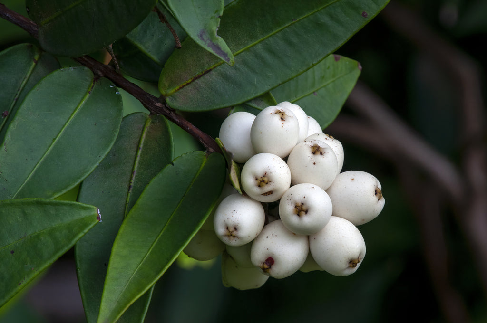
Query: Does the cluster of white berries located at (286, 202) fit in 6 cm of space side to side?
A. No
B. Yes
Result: B
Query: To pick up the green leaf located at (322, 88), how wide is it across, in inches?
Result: 0.6 in
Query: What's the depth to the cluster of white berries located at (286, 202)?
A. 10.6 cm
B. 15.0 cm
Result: B
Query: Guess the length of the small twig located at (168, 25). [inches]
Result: 0.4 in
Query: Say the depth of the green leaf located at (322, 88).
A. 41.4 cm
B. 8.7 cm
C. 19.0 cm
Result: C
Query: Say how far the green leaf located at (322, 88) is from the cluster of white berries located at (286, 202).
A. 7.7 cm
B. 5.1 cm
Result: B
